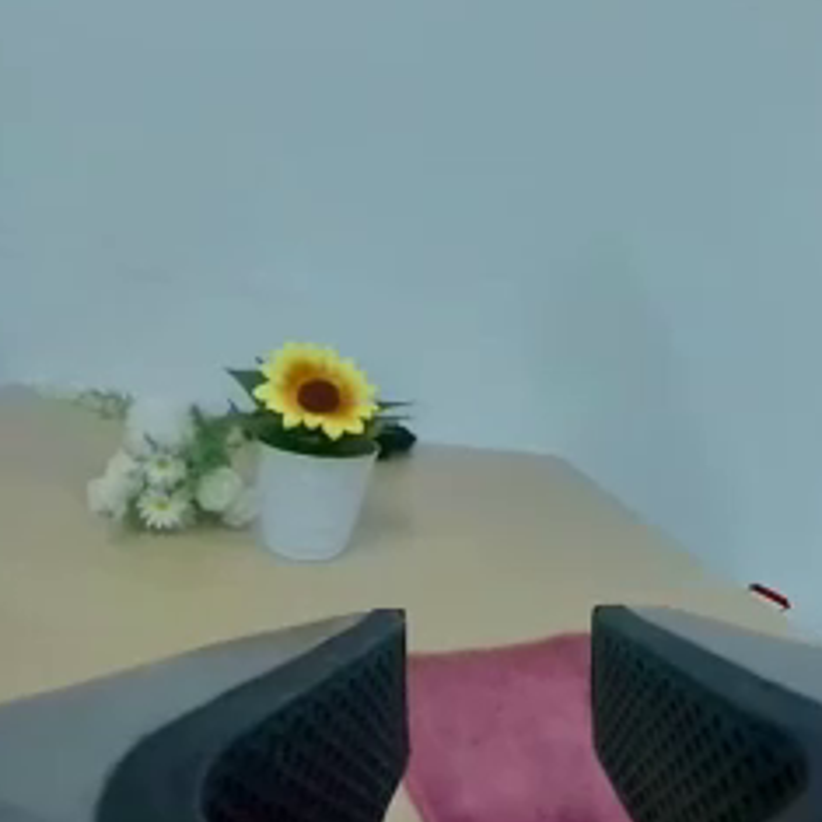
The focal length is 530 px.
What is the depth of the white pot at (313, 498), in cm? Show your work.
Physical size ≈ 8.3 cm
Opposite edges: (259, 502), (360, 508)
Size in the image = √((360 − 259)² + (508 − 502)²) = 101 px
Depth = focal length × physical size / size in the image = 530 × 8.3 / 101 = 43.6 cm
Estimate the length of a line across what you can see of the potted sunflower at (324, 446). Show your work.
Physical size ≈ 17.6 cm
Opposite edges: (306, 344), (342, 548)
Size in the image = √((342 − 306)² + (548 − 344)²) = 207 px
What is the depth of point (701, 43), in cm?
100.3
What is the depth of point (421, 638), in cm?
33.9
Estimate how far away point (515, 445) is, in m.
0.972
